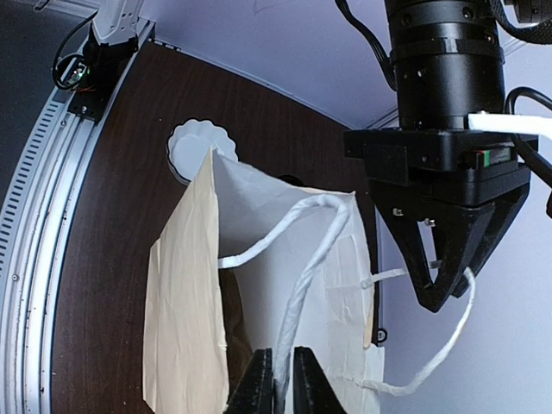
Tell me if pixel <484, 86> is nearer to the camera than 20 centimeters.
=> yep
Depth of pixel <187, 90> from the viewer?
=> 57.4 centimeters
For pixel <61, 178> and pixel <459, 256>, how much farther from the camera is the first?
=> 27.6 centimeters
